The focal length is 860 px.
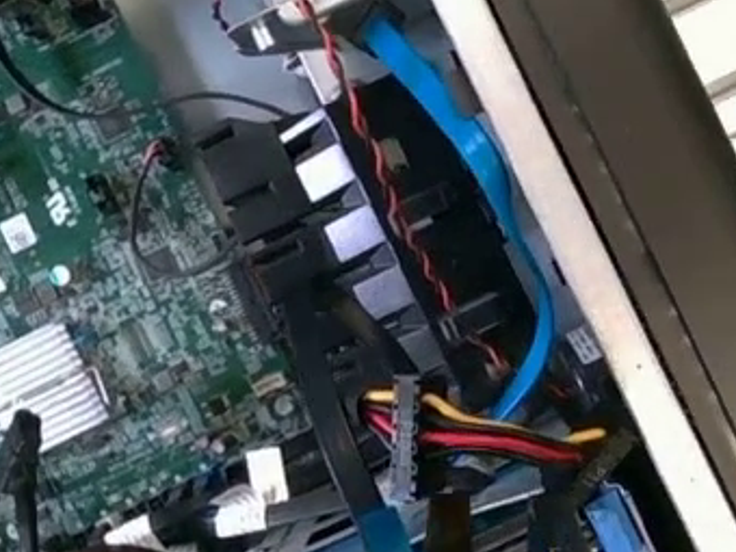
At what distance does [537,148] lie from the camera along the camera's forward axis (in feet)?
0.607

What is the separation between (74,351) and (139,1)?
146 millimetres

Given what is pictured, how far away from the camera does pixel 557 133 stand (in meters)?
0.184

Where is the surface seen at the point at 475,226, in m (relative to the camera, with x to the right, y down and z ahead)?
(0.032, -0.015, 0.252)

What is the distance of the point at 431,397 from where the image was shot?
0.543 feet

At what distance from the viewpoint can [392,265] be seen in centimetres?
26.0

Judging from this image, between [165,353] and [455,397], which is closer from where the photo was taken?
[455,397]

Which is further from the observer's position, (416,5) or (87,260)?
(87,260)

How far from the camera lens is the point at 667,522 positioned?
0.195 m

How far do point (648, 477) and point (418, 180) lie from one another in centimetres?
10.9

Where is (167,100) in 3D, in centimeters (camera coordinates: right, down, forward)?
(-8.1, -7.1, 35.5)

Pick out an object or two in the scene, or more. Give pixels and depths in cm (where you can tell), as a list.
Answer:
- blue carrier (613,520): 19.3 cm
- thin red-black wire (382,169)
- blue cable (468,148)

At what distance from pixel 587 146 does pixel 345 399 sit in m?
0.076

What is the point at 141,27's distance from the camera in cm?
36.0

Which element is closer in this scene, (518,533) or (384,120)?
(518,533)

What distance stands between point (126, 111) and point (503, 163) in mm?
204

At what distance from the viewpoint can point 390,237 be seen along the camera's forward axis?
25.4 centimetres

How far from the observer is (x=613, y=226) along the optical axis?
0.601 feet
